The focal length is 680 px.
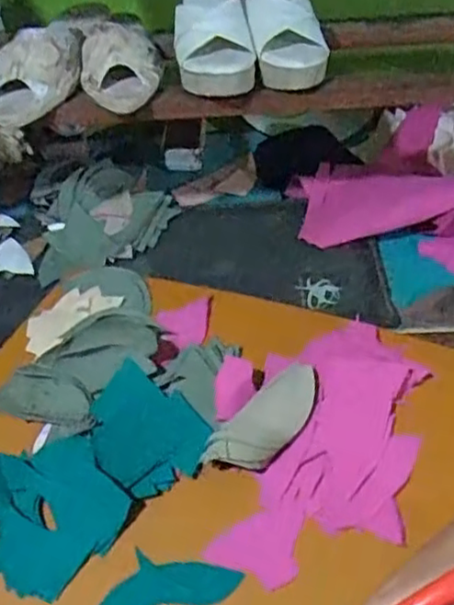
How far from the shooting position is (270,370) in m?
0.671

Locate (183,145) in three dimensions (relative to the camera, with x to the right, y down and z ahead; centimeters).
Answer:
(-7.2, -26.0, 110.6)

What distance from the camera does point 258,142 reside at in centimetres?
115.7

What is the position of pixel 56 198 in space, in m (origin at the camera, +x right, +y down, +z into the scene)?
(-0.244, -0.150, 0.962)

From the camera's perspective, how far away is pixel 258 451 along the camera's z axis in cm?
56.8

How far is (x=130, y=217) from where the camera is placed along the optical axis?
98.5 centimetres

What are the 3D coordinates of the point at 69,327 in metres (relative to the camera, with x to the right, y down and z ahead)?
(-0.167, 0.026, 0.721)

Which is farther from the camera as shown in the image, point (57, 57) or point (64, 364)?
point (57, 57)

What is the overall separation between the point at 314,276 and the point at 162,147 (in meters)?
0.370

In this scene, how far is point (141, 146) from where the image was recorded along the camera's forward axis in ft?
3.620

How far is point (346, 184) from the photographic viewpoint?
97.8 cm

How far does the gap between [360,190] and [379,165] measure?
0.108 meters

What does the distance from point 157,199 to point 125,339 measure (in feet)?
1.396

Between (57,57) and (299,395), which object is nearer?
(299,395)

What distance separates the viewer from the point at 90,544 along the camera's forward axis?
552 millimetres

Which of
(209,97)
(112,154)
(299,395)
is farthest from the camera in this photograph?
(112,154)

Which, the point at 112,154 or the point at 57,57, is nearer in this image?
the point at 57,57

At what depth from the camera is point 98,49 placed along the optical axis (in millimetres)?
758

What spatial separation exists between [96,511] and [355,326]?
0.999 feet

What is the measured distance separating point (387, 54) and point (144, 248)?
0.459 m

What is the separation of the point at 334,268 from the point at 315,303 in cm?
7.9

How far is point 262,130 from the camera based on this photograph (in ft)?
3.732

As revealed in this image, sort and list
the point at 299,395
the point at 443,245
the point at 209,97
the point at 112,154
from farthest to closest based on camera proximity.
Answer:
the point at 112,154
the point at 443,245
the point at 209,97
the point at 299,395
